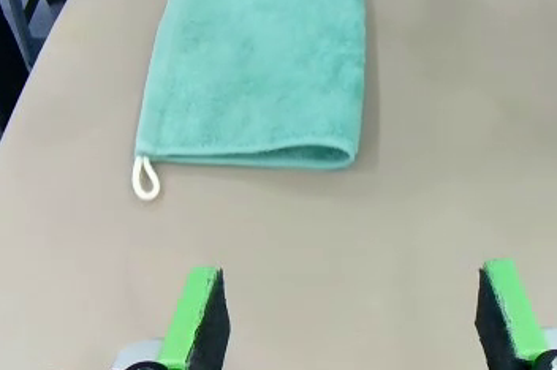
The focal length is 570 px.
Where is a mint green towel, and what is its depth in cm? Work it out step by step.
Position in the image: (257, 62)
Edges: (155, 40), (364, 40)
Size in the image = 364 - 155 = 209 px
Real size ~ 17.8 cm
Depth = focal length * real size / size in the image = 570 * 17.8 / 209 = 48.5 cm
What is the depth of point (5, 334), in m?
0.323
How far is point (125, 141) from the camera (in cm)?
41.3
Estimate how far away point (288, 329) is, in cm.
34.7
